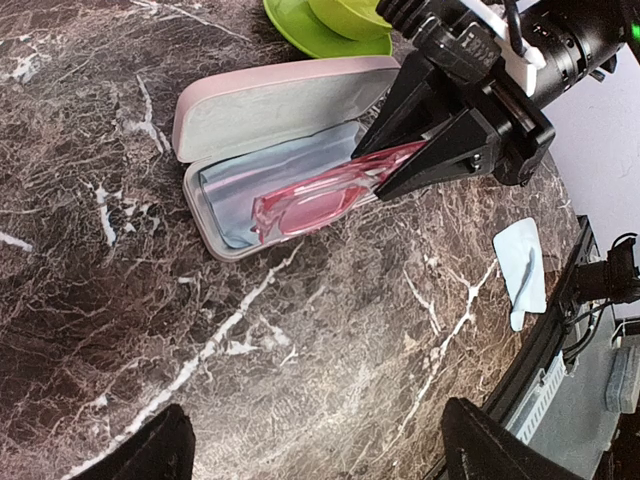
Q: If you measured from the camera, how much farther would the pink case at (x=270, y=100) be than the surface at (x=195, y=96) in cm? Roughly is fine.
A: 4 centimetres
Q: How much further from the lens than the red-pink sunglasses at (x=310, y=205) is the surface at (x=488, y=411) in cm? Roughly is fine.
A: 12 centimetres
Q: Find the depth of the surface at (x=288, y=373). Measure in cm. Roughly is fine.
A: 22 centimetres
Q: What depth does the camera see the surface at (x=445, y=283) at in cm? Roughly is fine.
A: 31 centimetres
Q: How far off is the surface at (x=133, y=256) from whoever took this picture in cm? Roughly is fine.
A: 19 centimetres
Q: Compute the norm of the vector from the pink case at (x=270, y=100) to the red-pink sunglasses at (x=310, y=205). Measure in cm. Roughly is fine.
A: 7 centimetres
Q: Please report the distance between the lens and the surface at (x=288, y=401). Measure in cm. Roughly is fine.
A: 22 centimetres
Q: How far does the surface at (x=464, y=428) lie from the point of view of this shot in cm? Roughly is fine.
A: 8 centimetres
